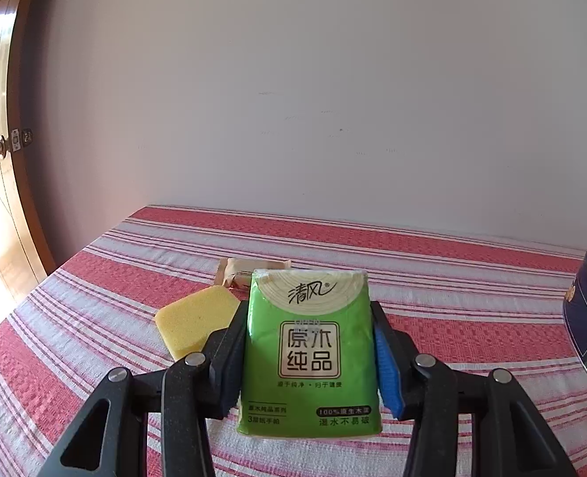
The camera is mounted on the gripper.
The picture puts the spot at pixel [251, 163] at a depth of four hundred six millimetres.
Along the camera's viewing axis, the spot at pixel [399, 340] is eighty-five millimetres out.
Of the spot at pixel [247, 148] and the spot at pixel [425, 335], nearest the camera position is the spot at pixel [425, 335].
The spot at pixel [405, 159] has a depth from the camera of three hundred fifty-four millimetres.
